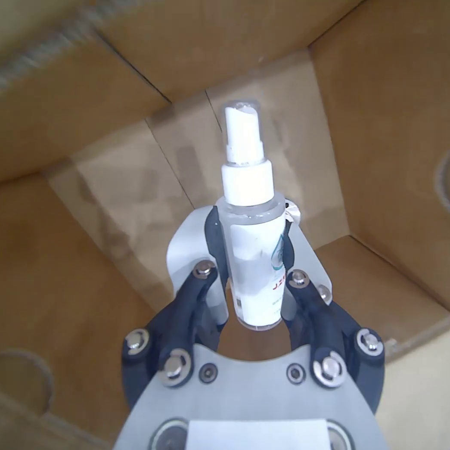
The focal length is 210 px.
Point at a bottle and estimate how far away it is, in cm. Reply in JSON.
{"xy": [250, 209], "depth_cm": 10.3}
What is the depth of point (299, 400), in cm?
5.1
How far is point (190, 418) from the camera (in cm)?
4.9
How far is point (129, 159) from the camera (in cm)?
20.2
